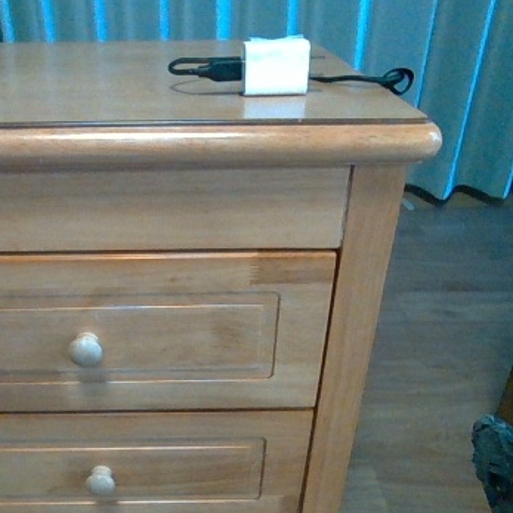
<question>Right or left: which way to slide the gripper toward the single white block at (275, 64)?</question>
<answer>right</answer>
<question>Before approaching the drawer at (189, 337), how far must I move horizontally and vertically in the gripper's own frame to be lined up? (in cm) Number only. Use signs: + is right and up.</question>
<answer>(0.2, -18.4)</answer>
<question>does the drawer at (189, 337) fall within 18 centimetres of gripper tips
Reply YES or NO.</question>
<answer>NO</answer>
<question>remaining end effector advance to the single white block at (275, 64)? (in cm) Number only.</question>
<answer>37.3</answer>
